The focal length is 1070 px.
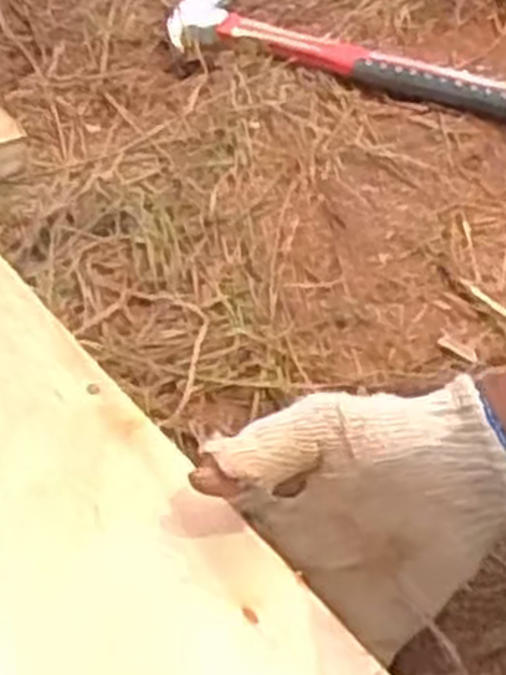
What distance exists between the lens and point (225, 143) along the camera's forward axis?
2.182 feet

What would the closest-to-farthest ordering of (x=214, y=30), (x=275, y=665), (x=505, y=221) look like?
(x=275, y=665) → (x=505, y=221) → (x=214, y=30)

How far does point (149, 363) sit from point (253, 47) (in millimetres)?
254

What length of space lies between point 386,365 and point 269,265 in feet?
0.298

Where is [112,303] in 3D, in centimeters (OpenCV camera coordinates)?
(-8.0, -2.0, 61.2)

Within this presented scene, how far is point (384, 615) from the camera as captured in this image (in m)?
0.483

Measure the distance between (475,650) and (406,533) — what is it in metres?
0.084

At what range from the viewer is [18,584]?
18.41 inches

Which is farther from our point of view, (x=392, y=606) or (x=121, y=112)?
(x=121, y=112)

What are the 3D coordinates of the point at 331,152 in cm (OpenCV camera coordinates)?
(5.0, -11.9, 67.3)

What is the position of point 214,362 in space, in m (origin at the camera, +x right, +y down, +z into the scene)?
(-0.021, 0.013, 0.583)

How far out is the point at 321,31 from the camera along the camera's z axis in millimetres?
751

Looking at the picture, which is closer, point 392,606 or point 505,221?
point 392,606

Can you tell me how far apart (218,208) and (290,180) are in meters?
0.052

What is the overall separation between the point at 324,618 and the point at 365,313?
196mm

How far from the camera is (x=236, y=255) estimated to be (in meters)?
0.624

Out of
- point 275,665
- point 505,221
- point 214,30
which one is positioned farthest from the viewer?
point 214,30

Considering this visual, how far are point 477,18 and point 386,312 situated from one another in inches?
11.16

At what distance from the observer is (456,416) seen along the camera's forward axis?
47.0 cm

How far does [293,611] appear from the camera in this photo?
18.24 inches

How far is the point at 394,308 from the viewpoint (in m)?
0.606

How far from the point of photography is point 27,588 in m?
0.467
